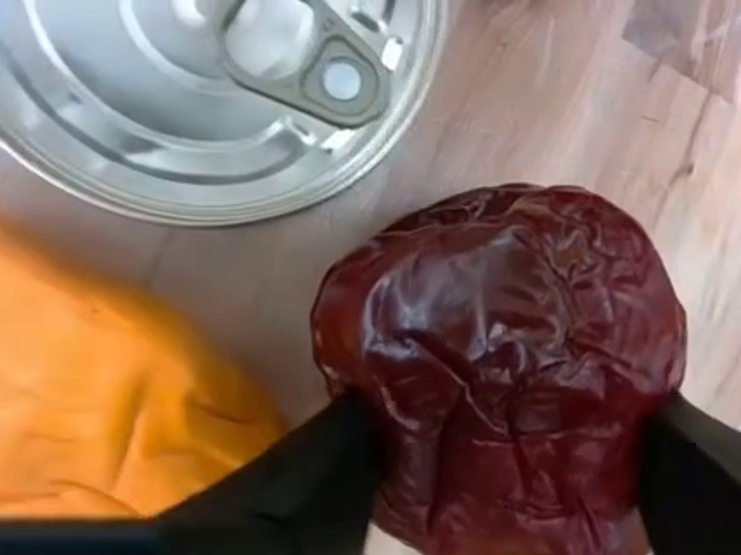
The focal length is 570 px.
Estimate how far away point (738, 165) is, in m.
0.17
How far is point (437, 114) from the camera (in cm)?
15.0
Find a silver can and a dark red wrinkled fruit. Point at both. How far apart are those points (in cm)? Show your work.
Silver can: at (168, 87), depth: about 10.5 cm
Dark red wrinkled fruit: at (497, 381), depth: about 9.1 cm
Difference in the image plane: about 8.0 cm
Depth difference = 10.5 - 9.1 = 1.4 cm
Straight-line distance = sqrt(difference in the image plane^2 + depth difference^2) = sqrt(8.0^2 + 1.4^2) = 8.1 cm
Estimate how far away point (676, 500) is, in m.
0.08
